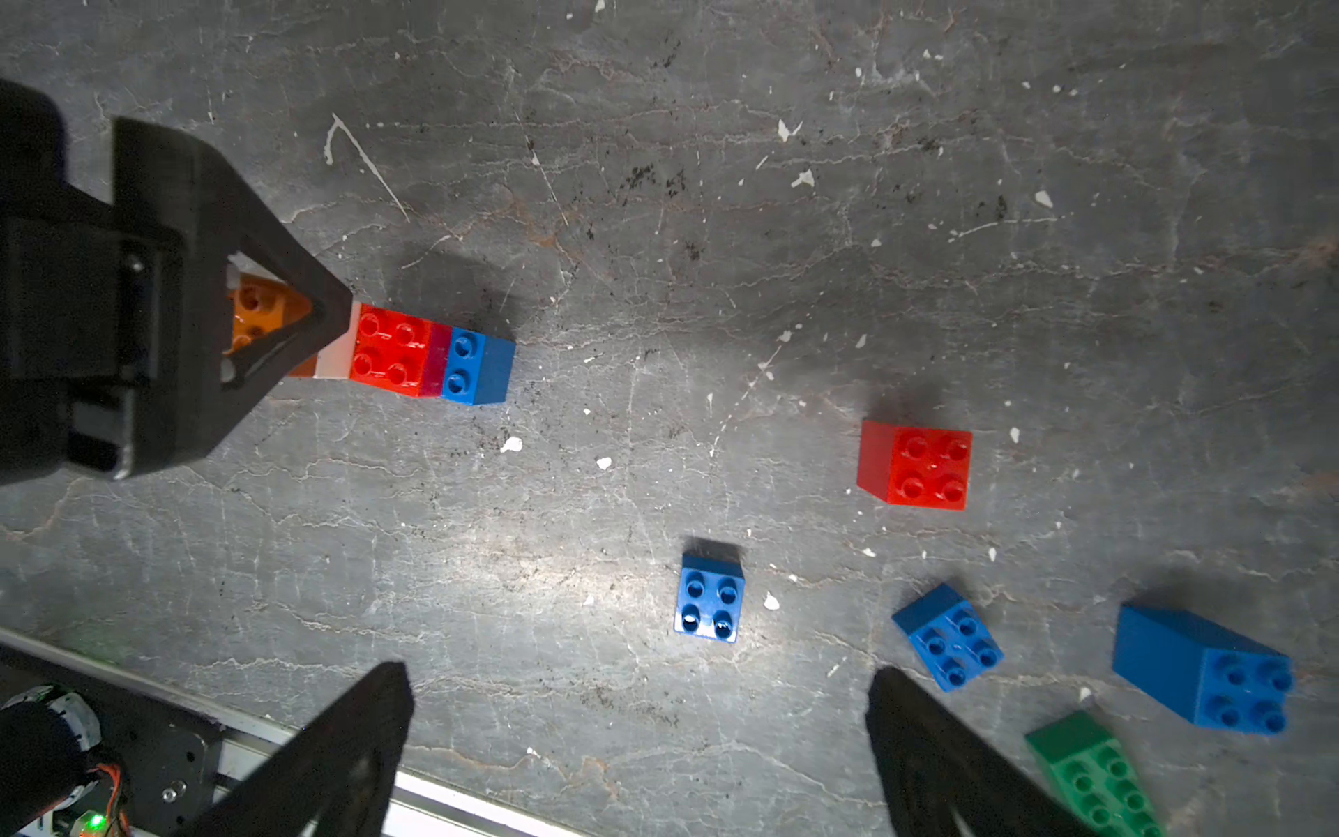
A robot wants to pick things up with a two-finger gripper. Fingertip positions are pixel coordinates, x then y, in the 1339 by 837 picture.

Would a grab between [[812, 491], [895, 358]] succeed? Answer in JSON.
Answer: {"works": false, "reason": "slips"}

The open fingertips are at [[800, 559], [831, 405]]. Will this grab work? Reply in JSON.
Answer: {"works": false, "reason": "misses"}

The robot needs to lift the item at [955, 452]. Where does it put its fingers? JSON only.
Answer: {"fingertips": [[884, 527], [919, 391]]}

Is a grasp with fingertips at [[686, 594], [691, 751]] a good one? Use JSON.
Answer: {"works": false, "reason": "finger_hits_object"}

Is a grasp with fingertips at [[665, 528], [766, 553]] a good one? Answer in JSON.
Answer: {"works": false, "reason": "slips"}

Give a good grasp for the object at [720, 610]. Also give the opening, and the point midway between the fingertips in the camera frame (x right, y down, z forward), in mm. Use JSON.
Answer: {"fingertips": [[658, 582], [760, 599]], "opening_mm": 53, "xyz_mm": [33, 83, 244]}

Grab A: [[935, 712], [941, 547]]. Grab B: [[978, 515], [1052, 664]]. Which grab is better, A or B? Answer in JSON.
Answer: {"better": "A", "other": "misses"}

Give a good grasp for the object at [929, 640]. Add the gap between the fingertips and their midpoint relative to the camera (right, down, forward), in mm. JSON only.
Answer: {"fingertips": [[892, 659], [988, 601]], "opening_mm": 54, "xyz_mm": [147, 99, 234]}

